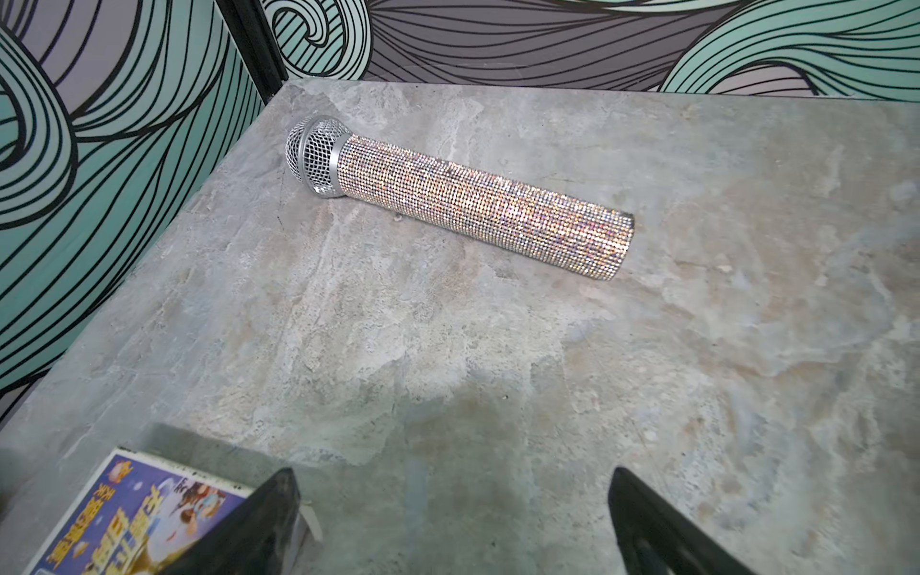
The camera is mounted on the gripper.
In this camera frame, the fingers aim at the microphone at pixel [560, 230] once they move up.
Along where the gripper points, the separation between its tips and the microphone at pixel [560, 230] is 11.8 cm.
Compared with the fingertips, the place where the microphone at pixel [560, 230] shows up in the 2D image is higher.
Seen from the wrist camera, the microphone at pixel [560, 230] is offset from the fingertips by 6.3 cm right.
